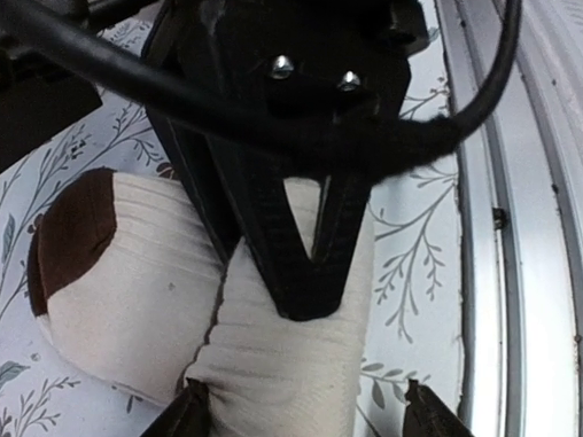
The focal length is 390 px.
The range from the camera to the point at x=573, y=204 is 13 centimeters.
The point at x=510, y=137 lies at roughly 15 centimeters from the camera.
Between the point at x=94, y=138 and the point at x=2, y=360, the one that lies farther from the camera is the point at x=94, y=138.
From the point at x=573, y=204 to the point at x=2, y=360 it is 25 centimeters.
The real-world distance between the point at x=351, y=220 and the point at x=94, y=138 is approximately 15 centimeters.
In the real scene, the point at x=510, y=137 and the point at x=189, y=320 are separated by 15 centimeters, point to point.
